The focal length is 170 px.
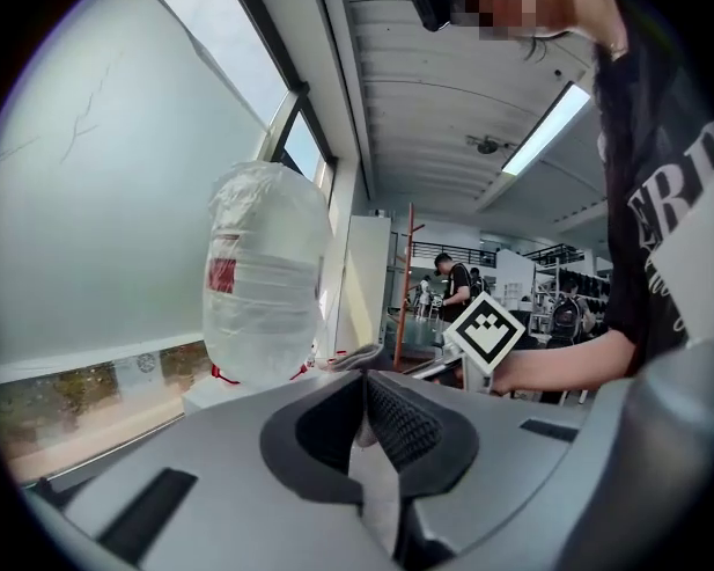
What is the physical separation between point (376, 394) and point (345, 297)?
5.326ft

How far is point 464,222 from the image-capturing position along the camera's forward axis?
9.121 feet

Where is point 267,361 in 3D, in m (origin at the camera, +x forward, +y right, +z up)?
(0.285, -0.162, -0.139)

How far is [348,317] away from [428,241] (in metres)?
2.742

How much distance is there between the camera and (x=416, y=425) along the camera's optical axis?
0.200ft

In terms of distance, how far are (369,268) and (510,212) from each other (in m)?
3.054

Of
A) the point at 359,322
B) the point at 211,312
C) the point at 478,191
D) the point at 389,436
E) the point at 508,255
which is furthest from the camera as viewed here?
the point at 508,255

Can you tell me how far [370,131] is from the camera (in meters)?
1.611

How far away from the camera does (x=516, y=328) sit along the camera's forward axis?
0.145 m

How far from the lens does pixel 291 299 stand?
0.308 m

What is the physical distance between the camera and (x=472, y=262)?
10.920ft

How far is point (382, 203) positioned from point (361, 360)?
10.220 feet

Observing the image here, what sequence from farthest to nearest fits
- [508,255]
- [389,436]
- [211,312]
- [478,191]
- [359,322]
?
[508,255] → [478,191] → [359,322] → [211,312] → [389,436]

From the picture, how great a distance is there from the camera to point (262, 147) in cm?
83.5

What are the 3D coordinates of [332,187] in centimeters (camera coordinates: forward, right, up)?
(178.6, -27.4, 109.3)

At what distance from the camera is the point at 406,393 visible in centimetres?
7.7

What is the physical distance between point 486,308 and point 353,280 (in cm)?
155.0

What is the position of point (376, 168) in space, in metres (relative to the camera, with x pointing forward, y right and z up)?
(2.268, 0.279, 1.712)

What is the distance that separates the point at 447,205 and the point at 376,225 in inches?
73.35

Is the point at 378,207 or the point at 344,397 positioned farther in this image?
the point at 378,207

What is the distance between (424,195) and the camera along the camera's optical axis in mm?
2737

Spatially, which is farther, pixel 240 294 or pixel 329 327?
pixel 329 327

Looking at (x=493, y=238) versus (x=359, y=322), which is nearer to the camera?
(x=359, y=322)
